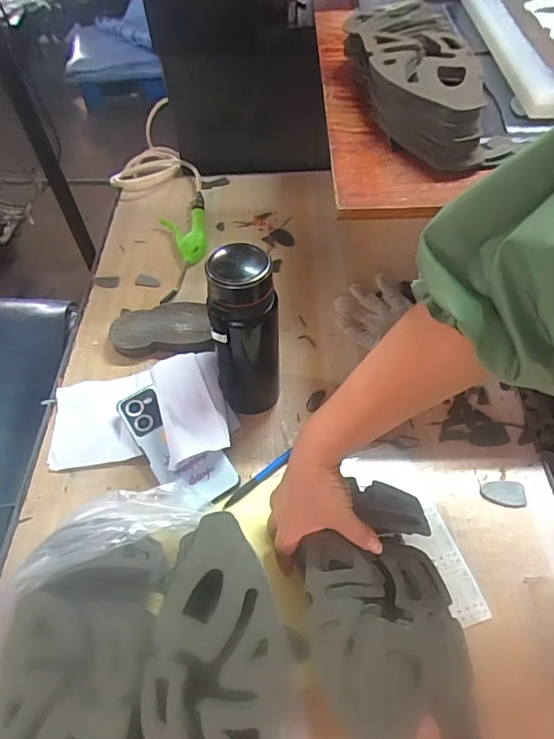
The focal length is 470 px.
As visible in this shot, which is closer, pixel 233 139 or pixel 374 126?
pixel 374 126

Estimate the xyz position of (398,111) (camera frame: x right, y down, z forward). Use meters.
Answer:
(0.123, -0.262, 0.477)

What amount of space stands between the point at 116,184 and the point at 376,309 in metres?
0.595

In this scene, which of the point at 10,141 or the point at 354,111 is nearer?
the point at 354,111

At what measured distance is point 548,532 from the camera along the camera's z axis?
50.9cm

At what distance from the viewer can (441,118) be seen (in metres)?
0.434

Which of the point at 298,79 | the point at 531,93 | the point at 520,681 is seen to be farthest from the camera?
the point at 298,79

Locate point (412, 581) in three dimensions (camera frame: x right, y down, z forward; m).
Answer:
(0.118, 0.185, 0.412)

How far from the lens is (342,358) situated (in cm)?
64.7

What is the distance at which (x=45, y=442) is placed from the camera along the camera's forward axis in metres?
0.581

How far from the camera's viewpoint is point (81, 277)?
1906mm

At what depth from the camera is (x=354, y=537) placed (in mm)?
423

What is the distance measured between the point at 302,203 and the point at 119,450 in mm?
553

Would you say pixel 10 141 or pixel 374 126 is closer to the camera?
pixel 374 126

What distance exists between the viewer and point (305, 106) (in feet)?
3.106

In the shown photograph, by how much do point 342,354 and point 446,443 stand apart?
17.8 cm

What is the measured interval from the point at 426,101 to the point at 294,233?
395 mm

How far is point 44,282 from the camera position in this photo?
6.093ft

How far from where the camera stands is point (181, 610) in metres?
0.400

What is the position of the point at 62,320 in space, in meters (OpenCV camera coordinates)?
(-0.459, -0.105, 0.992)

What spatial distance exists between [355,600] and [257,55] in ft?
2.907

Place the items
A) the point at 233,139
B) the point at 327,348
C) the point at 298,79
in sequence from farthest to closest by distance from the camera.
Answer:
1. the point at 233,139
2. the point at 298,79
3. the point at 327,348

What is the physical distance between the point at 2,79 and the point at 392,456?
1050 millimetres
